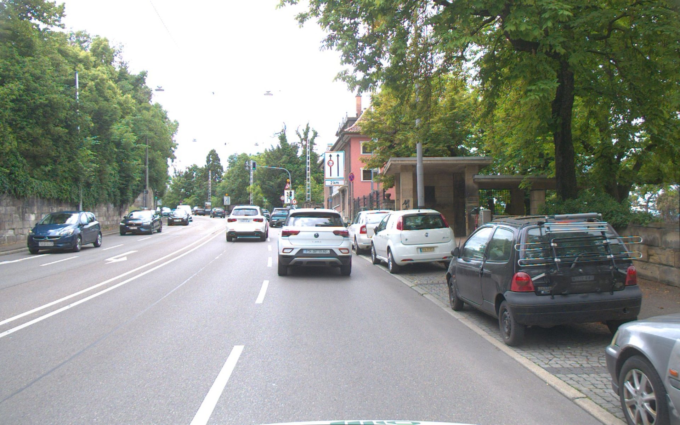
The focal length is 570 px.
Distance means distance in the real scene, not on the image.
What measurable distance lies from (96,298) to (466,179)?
722 inches

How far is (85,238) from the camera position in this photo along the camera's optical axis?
21821mm

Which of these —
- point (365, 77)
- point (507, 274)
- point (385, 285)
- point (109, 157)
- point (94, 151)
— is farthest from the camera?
point (109, 157)

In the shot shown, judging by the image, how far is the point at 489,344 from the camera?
6814mm

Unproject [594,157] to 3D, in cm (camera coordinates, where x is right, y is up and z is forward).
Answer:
(807, 160, 1851)

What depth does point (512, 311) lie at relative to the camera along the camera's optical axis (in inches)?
271

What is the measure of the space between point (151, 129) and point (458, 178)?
4334 centimetres

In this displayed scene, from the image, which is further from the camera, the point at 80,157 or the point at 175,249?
the point at 80,157

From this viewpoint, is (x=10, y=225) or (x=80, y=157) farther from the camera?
(x=80, y=157)

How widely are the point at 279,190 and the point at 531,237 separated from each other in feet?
227

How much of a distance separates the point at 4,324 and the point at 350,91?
810 cm

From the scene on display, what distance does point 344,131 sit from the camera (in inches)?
2022

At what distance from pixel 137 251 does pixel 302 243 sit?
10764 mm

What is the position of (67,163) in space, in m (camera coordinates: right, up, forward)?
(-14.50, 2.29, 29.79)

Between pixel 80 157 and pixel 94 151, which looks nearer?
pixel 80 157

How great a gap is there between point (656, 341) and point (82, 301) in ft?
29.2

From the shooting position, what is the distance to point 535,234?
6.71 meters

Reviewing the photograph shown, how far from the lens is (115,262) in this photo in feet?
56.2

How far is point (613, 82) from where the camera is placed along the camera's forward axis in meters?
16.0

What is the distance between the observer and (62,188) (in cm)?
2956

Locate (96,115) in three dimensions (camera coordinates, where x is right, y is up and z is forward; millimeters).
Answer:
(-14998, 5387, 34474)

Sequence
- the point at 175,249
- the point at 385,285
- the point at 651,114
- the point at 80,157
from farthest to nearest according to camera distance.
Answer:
the point at 80,157 → the point at 175,249 → the point at 651,114 → the point at 385,285

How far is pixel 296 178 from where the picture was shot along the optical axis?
76.1 m
